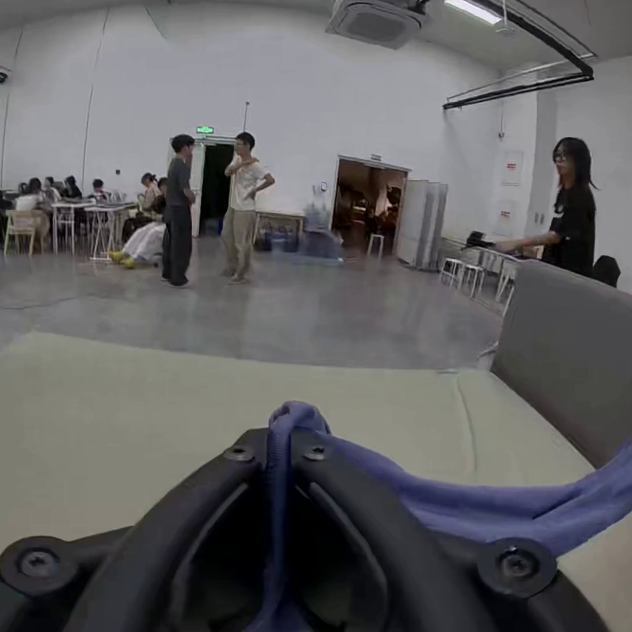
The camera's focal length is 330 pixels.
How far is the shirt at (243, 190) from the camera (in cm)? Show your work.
Physical size ≈ 62.2 cm
Edge pixels: (237, 210), (254, 158)
Apparent size = √((254 - 237)² + (210 - 158)²) = 55 px
Depth = focal length · physical size / apparent size = 330 · 62.2 / 55 = 373.2 cm
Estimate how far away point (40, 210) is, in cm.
413.4
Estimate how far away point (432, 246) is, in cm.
607.5
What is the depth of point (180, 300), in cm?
319.8
